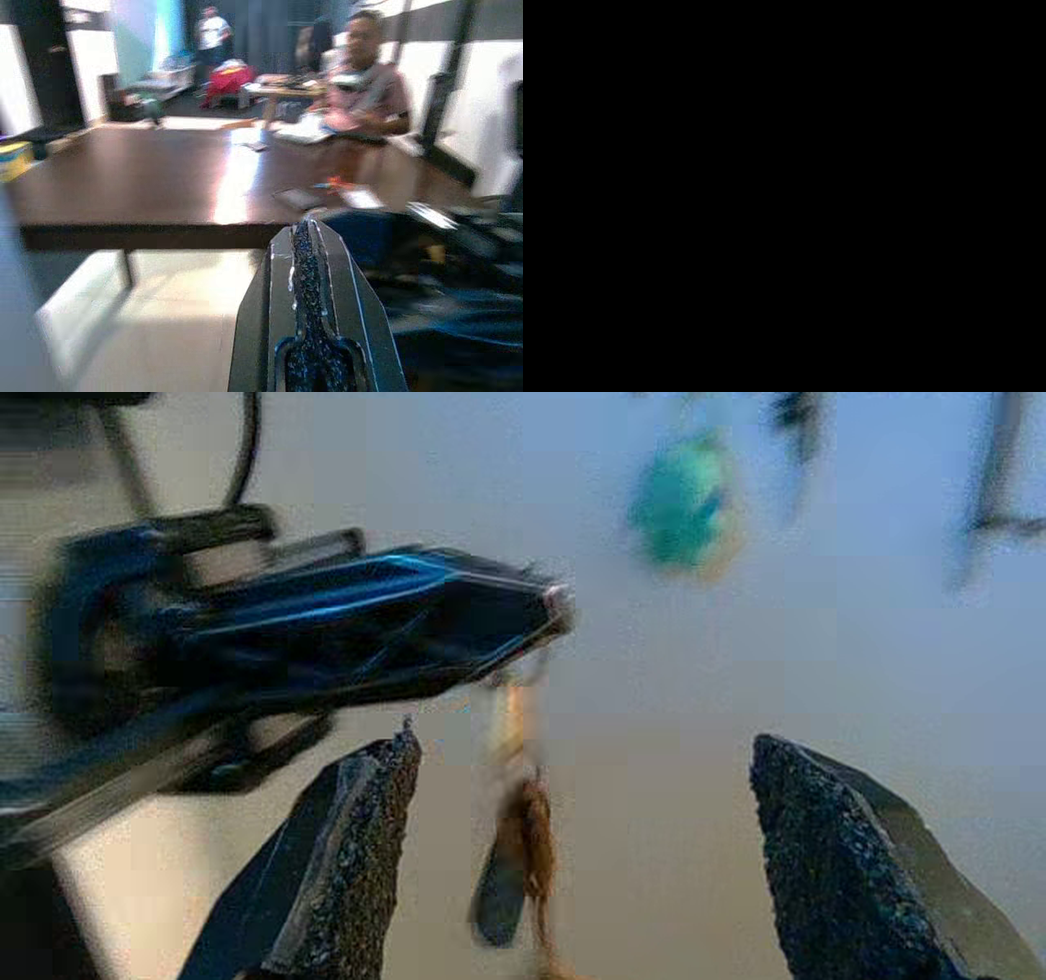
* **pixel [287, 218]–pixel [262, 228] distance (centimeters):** 4.8
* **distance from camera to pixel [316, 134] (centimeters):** 98.7
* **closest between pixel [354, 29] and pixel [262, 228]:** pixel [262, 228]
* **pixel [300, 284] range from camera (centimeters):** 7.7
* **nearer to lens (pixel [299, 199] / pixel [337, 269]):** pixel [337, 269]
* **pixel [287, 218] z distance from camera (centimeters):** 56.7
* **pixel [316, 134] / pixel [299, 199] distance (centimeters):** 39.9
